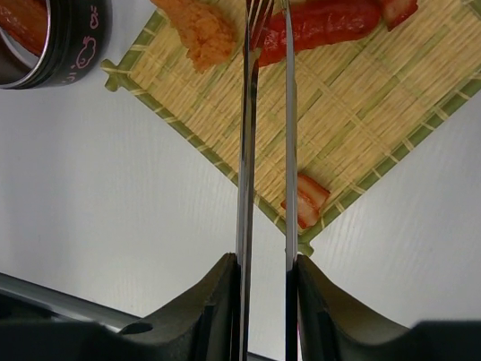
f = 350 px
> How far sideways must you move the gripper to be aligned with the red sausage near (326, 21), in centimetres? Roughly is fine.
right: 4 centimetres
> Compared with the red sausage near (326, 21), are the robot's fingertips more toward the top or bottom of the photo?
bottom
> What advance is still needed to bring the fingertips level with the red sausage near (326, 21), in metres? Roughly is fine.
0.16 metres
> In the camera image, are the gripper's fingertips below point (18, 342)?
no
